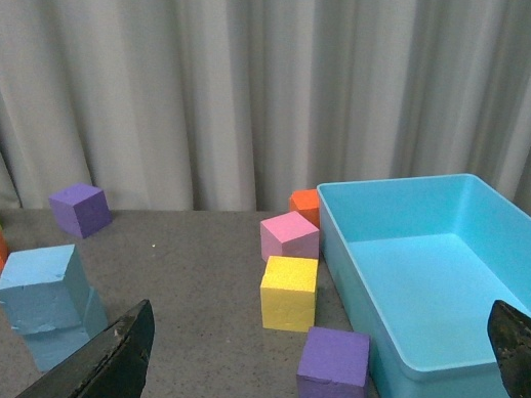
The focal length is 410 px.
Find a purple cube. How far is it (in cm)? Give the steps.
Pixel: (332, 372)
Edges: (297, 373), (367, 381)
Apparent size = sqrt((367 - 297)^2 + (381 - 373)^2) = 70 px
True size ≈ 5.9 cm
Distance from the camera = focal length * true size / apparent size = 410 * 5.9 / 70 = 34.6 cm
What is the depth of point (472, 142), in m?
0.665
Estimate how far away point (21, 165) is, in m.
0.694
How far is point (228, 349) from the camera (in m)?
0.448
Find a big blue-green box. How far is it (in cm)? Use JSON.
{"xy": [423, 251], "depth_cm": 60.4}
